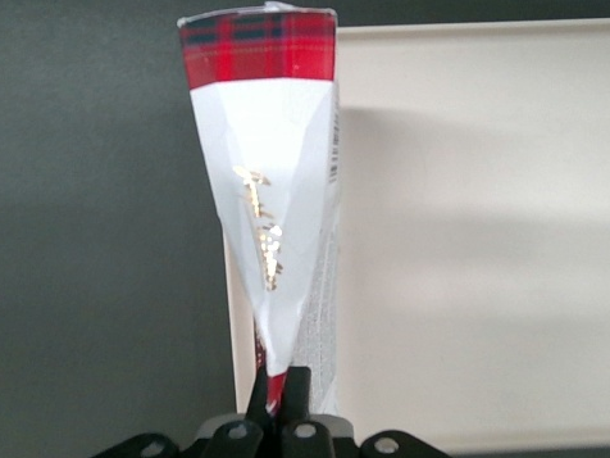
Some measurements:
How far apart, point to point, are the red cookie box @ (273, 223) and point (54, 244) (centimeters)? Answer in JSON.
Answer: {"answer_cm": 23.1}
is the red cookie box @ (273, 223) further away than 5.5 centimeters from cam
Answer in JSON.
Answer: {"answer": true}
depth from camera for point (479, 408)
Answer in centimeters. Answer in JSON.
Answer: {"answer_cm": 32.5}
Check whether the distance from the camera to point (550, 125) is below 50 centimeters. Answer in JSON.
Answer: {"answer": true}
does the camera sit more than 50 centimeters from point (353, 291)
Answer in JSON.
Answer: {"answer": false}
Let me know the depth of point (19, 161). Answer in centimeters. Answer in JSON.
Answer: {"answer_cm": 30.2}
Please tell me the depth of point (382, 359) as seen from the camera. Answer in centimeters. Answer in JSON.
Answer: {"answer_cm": 31.9}
